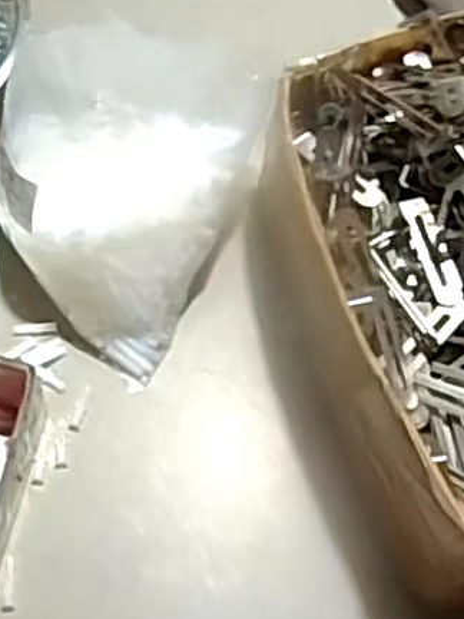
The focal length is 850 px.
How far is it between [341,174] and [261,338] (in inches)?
5.26

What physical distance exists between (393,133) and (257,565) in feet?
0.902

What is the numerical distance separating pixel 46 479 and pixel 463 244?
0.288 meters

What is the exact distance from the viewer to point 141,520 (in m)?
0.524

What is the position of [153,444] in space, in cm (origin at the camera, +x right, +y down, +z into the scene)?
(-5.1, 8.6, 54.8)

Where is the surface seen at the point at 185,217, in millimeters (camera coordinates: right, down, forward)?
(-30, -60, 548)

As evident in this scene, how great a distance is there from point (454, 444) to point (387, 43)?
25.5cm

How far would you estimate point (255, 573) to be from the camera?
1.699ft

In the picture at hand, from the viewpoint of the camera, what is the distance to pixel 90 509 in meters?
0.525

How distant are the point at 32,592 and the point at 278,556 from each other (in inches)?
5.78

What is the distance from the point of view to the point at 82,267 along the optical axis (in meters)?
0.535

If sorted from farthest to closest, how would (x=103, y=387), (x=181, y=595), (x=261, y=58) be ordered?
(x=261, y=58) → (x=103, y=387) → (x=181, y=595)

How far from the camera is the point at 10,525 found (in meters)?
0.513

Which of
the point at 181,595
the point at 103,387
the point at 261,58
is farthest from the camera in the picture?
the point at 261,58

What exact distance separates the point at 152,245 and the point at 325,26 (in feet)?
0.958

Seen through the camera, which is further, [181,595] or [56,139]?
[56,139]

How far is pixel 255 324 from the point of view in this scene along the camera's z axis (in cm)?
59.8

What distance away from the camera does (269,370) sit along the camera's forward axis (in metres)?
0.589

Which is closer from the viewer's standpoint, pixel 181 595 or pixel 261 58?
pixel 181 595

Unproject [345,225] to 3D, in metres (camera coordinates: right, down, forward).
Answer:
(0.067, -0.051, 0.519)

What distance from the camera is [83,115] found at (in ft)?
1.937

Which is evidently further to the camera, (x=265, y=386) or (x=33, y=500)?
(x=265, y=386)

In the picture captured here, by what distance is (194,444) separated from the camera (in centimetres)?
55.3
